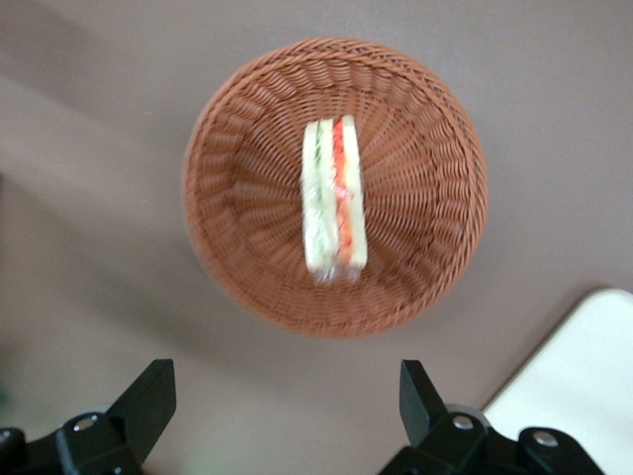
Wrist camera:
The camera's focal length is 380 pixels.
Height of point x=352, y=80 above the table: 0.02 metres
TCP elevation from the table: 0.28 metres
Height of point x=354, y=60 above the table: 0.05 metres
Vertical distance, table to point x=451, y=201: 0.03 metres
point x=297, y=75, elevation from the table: 0.03 metres
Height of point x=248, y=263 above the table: 0.02 metres
